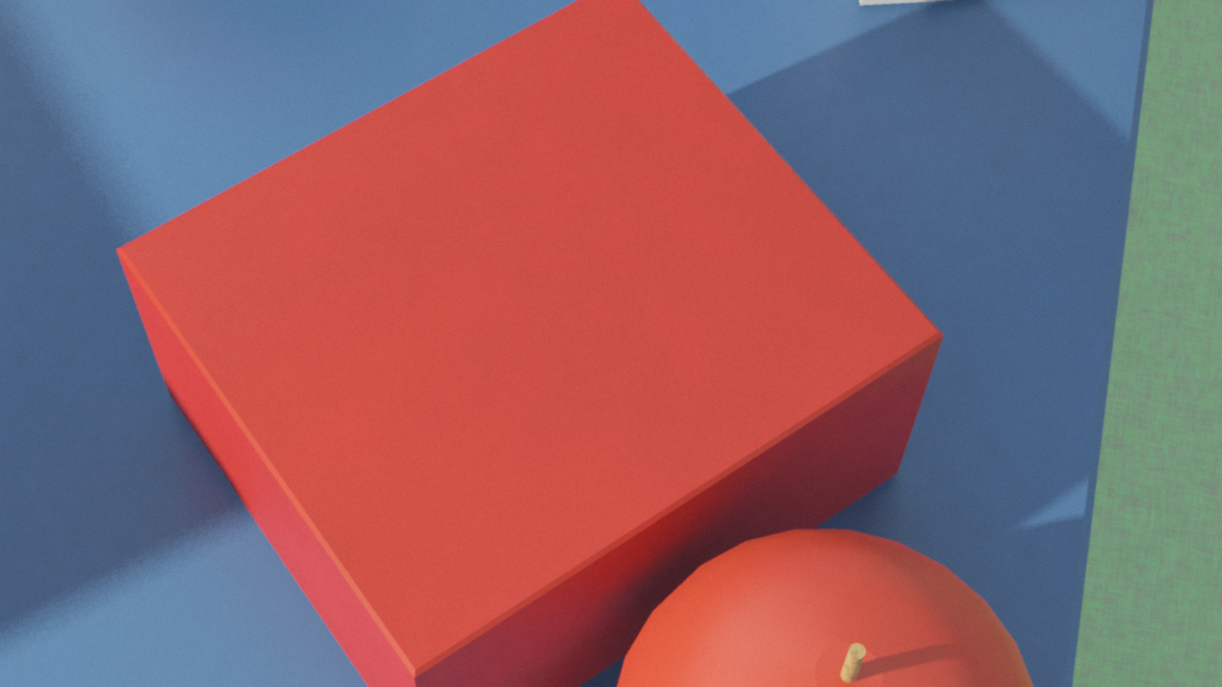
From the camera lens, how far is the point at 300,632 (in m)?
0.37

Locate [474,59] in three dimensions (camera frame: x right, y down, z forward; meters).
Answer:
(-0.026, -0.053, 0.372)

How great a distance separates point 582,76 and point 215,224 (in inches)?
2.90

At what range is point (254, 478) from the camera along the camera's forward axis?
0.35m

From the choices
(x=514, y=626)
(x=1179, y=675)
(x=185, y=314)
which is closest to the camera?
(x=514, y=626)

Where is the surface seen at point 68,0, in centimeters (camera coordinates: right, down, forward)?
(-12.3, -7.8, 44.8)

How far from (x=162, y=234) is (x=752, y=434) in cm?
11.1

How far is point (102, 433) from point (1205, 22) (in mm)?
1313

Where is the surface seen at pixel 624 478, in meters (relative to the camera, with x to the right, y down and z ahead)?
(0.002, 0.023, 0.329)

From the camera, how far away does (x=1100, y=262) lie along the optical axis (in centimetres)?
41.9

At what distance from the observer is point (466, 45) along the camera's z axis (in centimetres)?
44.4

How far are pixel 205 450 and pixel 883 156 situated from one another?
0.520 feet

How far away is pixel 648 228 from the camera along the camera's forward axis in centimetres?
35.4

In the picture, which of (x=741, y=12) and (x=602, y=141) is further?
(x=741, y=12)

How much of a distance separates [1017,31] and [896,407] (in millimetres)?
129

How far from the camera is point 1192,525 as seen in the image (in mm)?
1332

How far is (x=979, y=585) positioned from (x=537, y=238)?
0.365 ft

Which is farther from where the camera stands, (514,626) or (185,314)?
(185,314)

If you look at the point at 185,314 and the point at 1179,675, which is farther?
the point at 1179,675

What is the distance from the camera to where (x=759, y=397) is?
1.106ft

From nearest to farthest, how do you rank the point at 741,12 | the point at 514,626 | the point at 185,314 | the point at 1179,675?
1. the point at 514,626
2. the point at 185,314
3. the point at 741,12
4. the point at 1179,675

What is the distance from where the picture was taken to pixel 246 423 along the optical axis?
333 mm

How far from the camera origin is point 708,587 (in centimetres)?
32.1
